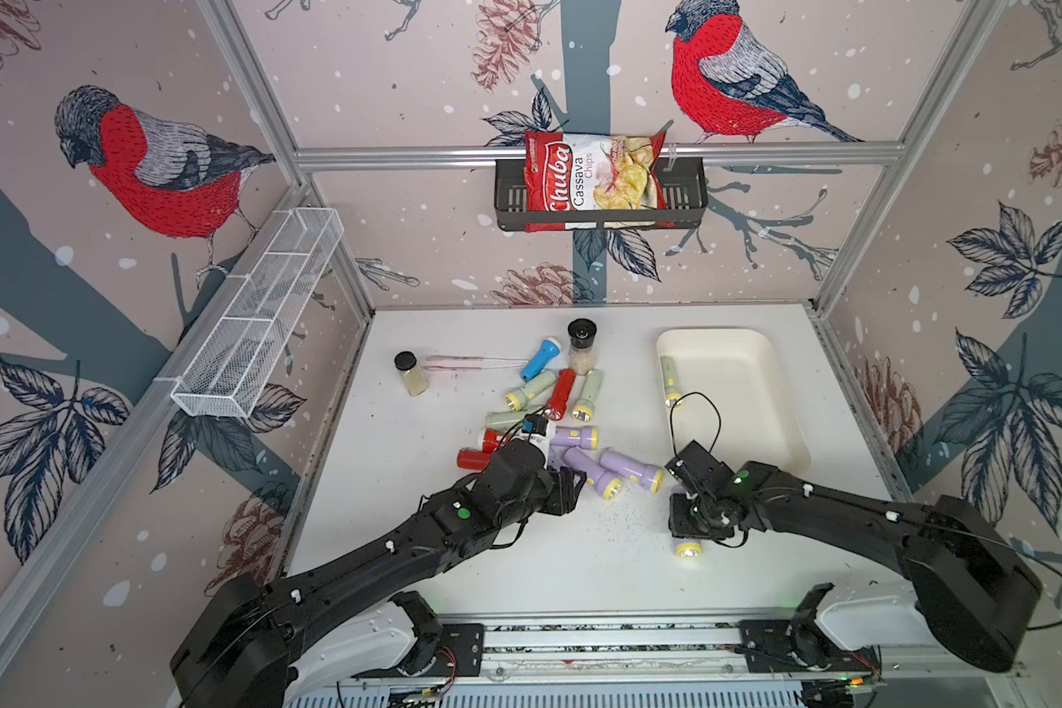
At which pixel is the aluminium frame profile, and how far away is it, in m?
(682, 156), 0.958 m
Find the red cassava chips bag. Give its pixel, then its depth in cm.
(563, 171), 88.6 cm
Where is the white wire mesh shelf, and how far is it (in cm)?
(223, 375), 71.1 cm
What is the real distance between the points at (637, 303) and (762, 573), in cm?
69.2
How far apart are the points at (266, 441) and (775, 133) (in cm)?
113.8
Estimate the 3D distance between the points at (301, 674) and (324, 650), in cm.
4.1
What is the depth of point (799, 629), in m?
0.668
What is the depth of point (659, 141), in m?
0.877
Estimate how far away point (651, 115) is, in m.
0.926
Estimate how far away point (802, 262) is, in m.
1.190
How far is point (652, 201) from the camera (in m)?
0.887
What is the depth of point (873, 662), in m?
0.728
